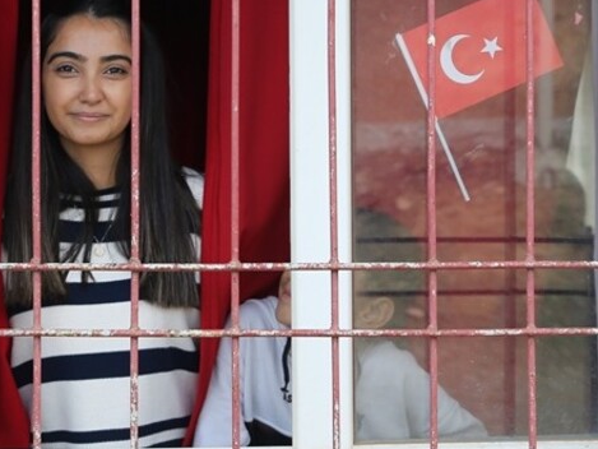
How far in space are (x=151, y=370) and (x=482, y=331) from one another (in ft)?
2.91

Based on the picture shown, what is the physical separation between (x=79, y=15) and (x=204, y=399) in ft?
2.96

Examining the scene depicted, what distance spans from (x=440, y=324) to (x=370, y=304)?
14 centimetres

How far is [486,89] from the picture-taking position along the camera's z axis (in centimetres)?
278

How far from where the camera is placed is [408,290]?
2.81 meters

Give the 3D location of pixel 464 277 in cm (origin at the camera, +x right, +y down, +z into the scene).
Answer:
(31, 10, 282)

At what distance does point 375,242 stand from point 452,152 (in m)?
0.22

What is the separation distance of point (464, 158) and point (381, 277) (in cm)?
28

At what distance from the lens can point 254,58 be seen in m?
2.94

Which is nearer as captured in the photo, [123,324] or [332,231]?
[332,231]

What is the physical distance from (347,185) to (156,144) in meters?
0.62

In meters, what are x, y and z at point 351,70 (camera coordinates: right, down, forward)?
(0.10, -0.29, 2.75)

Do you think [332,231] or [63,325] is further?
[63,325]

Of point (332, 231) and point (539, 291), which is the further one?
point (539, 291)

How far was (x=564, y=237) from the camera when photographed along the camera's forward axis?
2834 millimetres

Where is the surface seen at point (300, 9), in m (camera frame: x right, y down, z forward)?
(0.00, -0.40, 2.67)

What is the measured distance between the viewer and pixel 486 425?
2.81 metres

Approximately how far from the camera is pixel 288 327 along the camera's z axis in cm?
300

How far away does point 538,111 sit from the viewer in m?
2.82

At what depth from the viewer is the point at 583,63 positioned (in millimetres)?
2815

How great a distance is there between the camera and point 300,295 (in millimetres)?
2706
